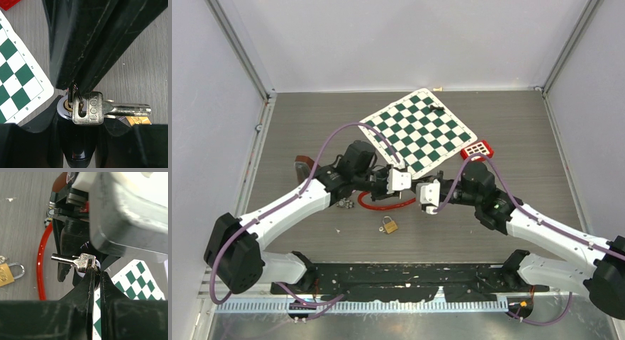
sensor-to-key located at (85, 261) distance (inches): 6
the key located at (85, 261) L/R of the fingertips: left
